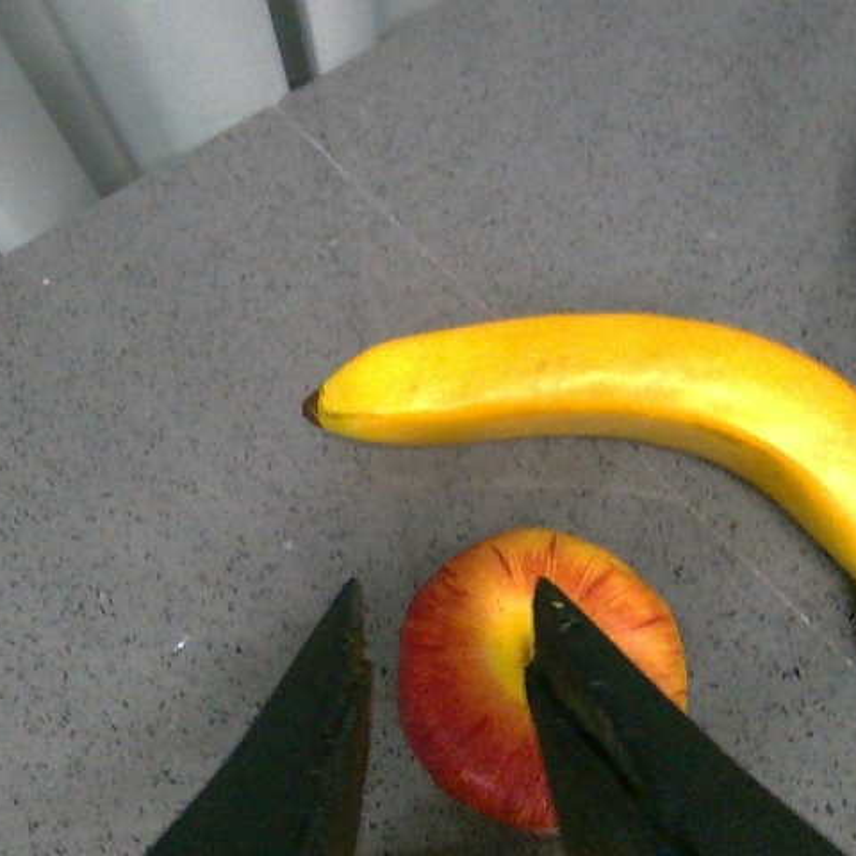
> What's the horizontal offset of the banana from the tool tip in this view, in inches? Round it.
4 right
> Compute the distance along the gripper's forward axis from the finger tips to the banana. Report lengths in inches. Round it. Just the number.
4
